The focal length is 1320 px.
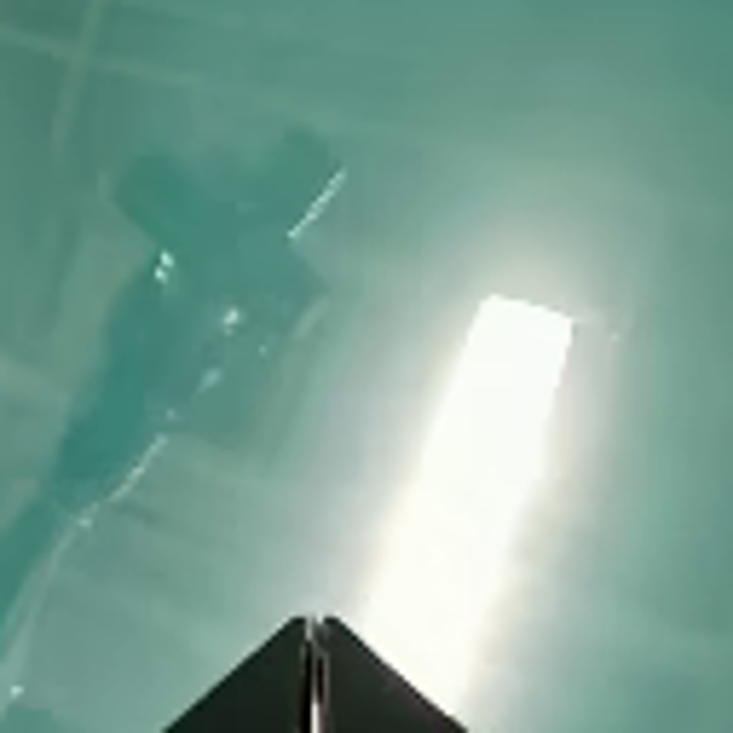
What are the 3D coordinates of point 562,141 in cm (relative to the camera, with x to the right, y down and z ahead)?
(5.3, -6.1, 37.5)

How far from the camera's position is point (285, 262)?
0.403m

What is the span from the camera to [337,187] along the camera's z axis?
1.310 feet

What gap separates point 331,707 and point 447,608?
240mm

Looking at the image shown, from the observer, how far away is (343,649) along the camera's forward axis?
153mm

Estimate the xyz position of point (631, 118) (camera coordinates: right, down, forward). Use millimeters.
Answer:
(70, -66, 368)

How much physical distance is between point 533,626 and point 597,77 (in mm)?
150

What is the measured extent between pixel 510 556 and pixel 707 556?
2.02 inches

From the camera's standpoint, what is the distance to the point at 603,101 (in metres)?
0.371

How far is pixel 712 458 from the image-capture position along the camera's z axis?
1.152ft

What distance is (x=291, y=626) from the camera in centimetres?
16.3

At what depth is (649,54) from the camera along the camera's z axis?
0.368 metres

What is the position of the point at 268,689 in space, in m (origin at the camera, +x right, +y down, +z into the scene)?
(-0.010, 0.035, 0.139)

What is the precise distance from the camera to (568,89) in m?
0.375

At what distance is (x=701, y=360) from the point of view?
0.354m

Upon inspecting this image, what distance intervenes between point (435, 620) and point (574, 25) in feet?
0.554

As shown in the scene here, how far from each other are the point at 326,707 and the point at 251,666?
12mm

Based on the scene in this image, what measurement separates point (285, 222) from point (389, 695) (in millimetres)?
279
